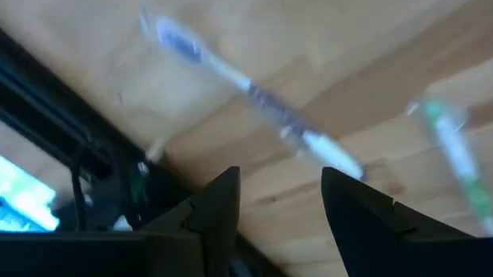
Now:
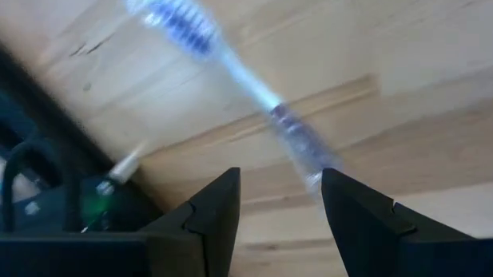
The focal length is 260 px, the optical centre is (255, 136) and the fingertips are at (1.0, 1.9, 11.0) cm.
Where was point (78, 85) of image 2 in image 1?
[114, 97]
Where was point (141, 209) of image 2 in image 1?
[170, 187]
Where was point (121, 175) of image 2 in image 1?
[153, 160]
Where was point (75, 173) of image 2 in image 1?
[121, 163]
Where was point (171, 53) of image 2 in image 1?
[174, 64]
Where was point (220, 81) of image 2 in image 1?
[210, 77]
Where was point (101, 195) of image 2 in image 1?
[141, 177]
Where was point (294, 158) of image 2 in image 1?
[271, 121]
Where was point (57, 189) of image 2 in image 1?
[110, 179]
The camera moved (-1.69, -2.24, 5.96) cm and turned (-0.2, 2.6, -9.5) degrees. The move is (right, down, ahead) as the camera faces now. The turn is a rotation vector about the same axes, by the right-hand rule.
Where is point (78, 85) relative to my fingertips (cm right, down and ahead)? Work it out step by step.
In image 1: (114, 97)
Lens distortion: small
Corrected for the turn = (114, 97) rotated by (0.2, -2.6, 9.5) degrees = (107, 71)
Parallax in x = 107 − 78 = 29 px
Pixels from centre = 107 − 255 = -148 px
Depth = (focal length × move right − pixels from centre × move ahead) ÷ parallax = (260 × (-1.69) − (-148) × 5.96) ÷ 29 = (-439.4 − (-882.08)) ÷ 29 = 442.68 ÷ 29 = 15.3 cm
Right of the camera ≈ -10.6 cm
Down from the camera ≈ -3.0 cm
Offset = (right, down, depth) − fingertips = (-10.6, -3.0, 15.3) − (1.0, 1.9, 11.0) = (-11.6, -4.9, 4.3) cm
If I closed now, would that point be between the fingertips? no
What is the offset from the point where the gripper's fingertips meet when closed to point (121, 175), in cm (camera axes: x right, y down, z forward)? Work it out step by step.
In image 1: (153, 160)
Lens distortion: small
Corrected for the turn = (153, 160) rotated by (0.2, -2.6, 9.5) degrees = (137, 141)
Parallax in y = 141 − 175 = -34 px
Pixels from centre = 141 − 136 = 5 px
Depth = (focal length × move down − pixels from centre × move ahead) ÷ parallax = (260 × (-2.24) − 5 × 5.96) ÷ (-34) = (-582.4 − 29.8) ÷ (-34) = -612.2 ÷ (-34) = 18.0 cm
Right of the camera = (x − centre x) × depth ÷ focal length = (121 − 255) × 18.0 ÷ 260 = -9.3 cm
Down from the camera = (y − centre y) × depth ÷ focal length = (175 − 136) × 18.0 ÷ 260 = 2.7 cm
Offset = (right, down, depth) − fingertips = (-9.3, 2.7, 18.0) − (1.0, 1.9, 11.0) = (-10.3, 0.8, 7.0) cm
If I closed now, would that point be between the fingertips? no
